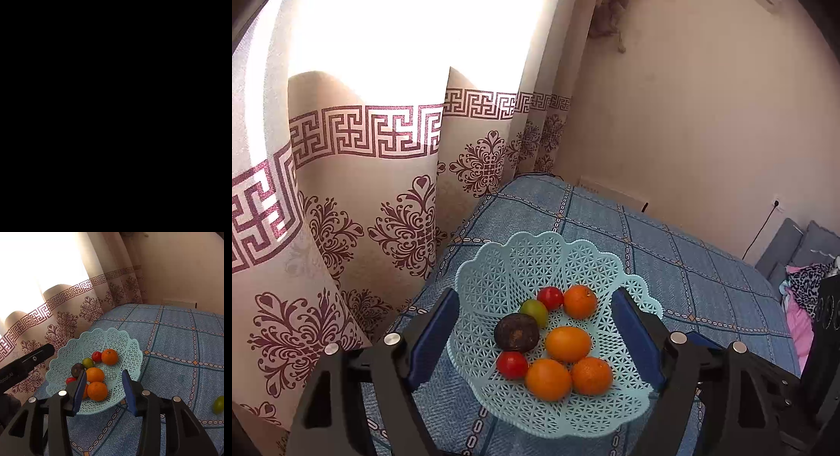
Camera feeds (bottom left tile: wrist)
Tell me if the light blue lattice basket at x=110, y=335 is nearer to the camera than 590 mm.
yes
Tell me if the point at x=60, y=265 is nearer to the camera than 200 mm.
no
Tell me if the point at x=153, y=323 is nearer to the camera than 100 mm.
no
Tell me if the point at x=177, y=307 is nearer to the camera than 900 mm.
yes
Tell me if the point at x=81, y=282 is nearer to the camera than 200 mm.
no
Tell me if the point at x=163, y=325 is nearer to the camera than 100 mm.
no
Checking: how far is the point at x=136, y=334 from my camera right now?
309 mm
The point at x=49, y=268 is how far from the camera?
301 mm
